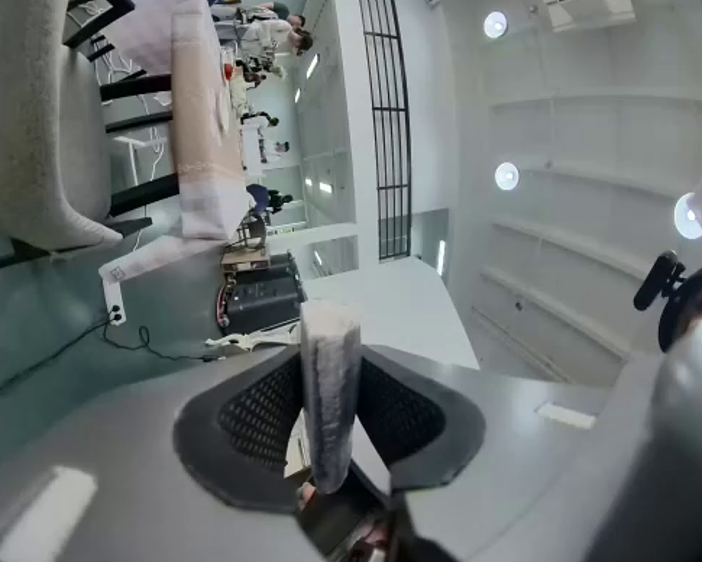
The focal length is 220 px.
Taking 10m as the threshold, is pixel column 491, row 270 beyond it from the camera?
Nope
Find the real distance, not the image one, between pixel column 382, row 245 and pixel column 352, row 271. (in m)
0.89m
Please determine how far apart pixel column 235, row 262 and pixel column 361, row 306 are. (in m)
1.95m
Depth estimate for pixel column 517, row 284, please. (in m)
4.29m
